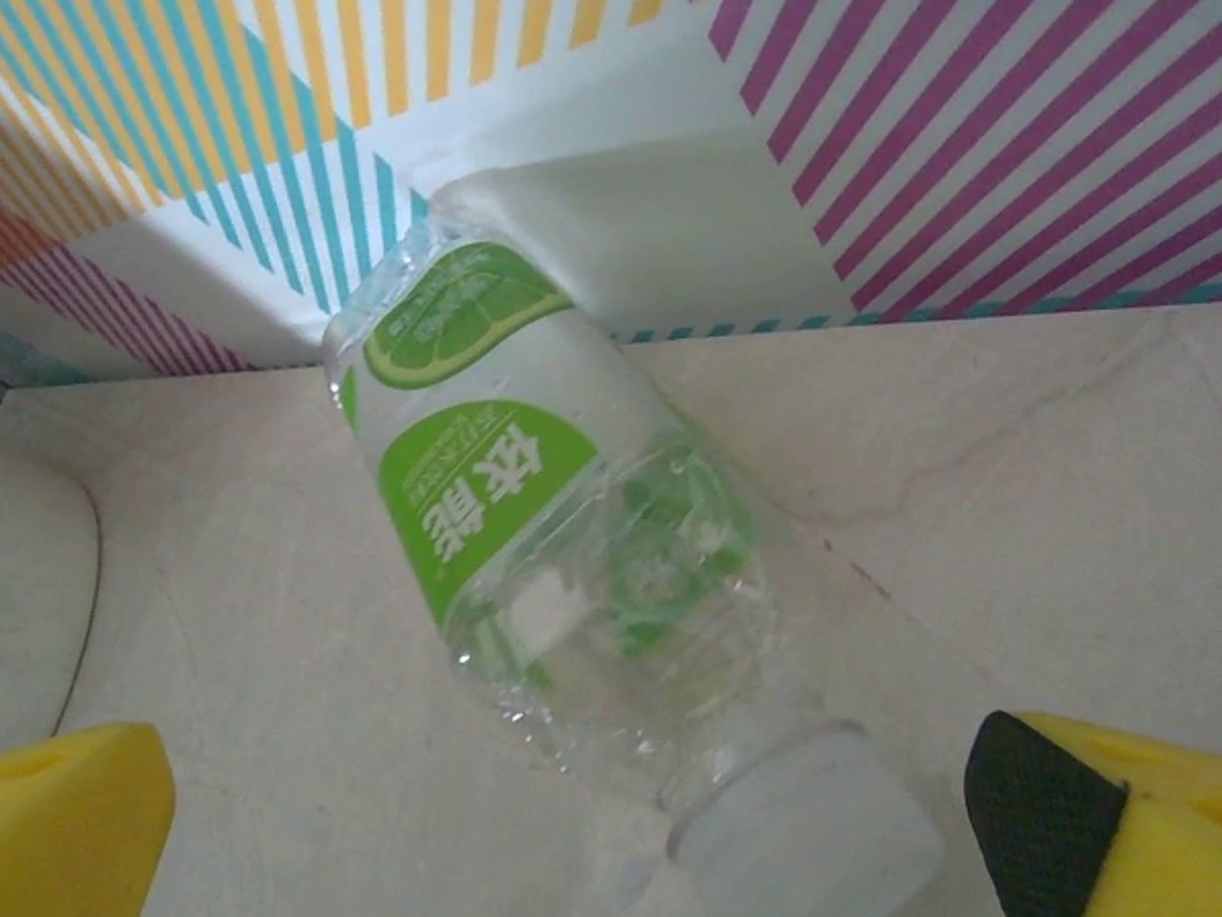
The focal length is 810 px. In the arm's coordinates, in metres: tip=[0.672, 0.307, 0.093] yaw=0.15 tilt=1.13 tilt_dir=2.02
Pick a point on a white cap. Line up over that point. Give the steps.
White cap: at (812, 833)
Where the gripper would land: (675, 798)
Offset right in the picture: about 0.019 m
Offset up in the picture: about -0.006 m
Picture right, in the arm's axes = (cos(yaw), sin(yaw)) = (cos(0.15), sin(0.15)) = (0.989, 0.149)
Picture up, in the arm's axes = (-sin(yaw), cos(yaw)) = (-0.149, 0.989)
Move = offset right * picture right + offset up * picture up = 0.019 * (0.989, 0.149) + (-0.006) * (-0.149, 0.989) = (0.020, -0.003) m
Goal = tip + move = (0.672, 0.307) + (0.020, -0.003) = (0.692, 0.304) m
Distance to move = sqrt(0.020^2 + (-0.003)^2) = 0.02022 m
Already lined up (within 0.02 m)? 0.02022 >= 0.02, so no
